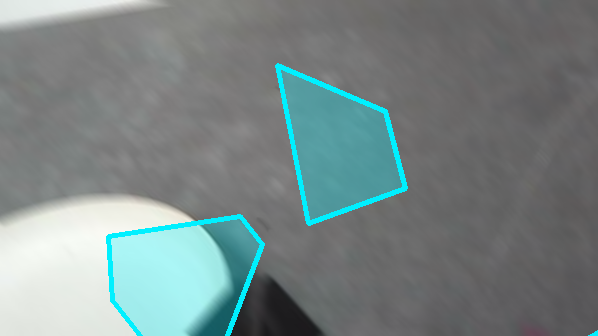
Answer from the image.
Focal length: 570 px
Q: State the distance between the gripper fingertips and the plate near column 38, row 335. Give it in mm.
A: 214 mm
